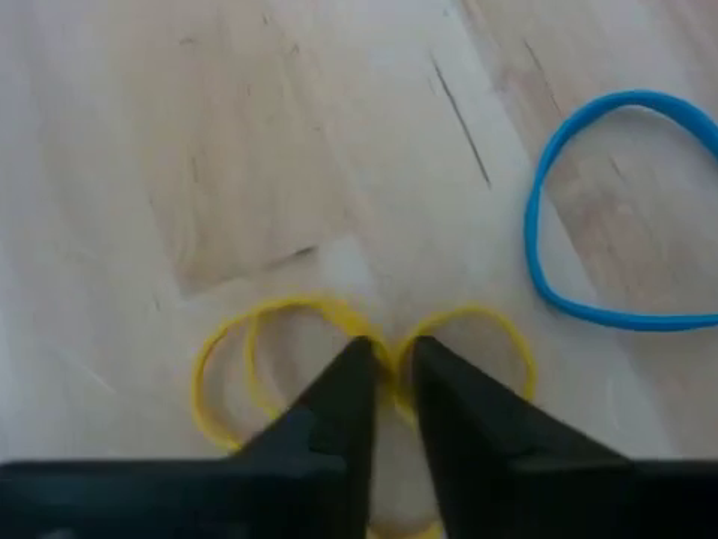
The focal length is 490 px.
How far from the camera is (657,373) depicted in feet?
0.350

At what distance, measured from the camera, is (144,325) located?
111mm

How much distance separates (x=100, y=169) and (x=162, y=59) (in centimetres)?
3.2

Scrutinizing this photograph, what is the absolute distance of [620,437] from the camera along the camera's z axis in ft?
0.346

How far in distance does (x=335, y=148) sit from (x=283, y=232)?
2.4cm

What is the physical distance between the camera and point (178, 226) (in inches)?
4.50

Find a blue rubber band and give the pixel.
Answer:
[654,210]

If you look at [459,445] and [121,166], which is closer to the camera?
[459,445]

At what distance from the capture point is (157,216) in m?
0.115

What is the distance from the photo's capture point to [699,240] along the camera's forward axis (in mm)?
111

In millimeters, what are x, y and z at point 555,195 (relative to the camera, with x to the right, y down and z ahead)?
(46, -17, 113)

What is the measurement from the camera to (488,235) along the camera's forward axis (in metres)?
0.112

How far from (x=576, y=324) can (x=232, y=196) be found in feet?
0.277

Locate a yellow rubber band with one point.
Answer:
[272,352]

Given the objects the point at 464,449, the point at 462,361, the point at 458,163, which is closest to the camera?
the point at 464,449

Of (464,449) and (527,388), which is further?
(527,388)

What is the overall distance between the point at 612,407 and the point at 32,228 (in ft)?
0.462

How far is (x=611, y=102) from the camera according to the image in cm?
11.2

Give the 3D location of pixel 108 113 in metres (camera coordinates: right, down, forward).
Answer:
(-0.062, -0.039, 0.119)
